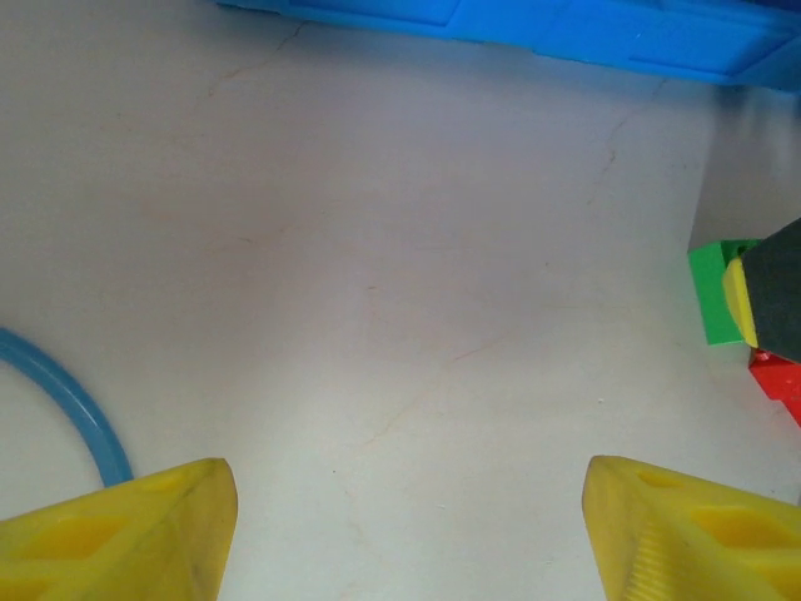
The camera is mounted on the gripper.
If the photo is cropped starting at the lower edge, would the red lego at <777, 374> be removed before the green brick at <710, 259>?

yes

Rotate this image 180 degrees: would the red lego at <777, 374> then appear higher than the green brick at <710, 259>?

yes

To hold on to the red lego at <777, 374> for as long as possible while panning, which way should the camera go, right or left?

right

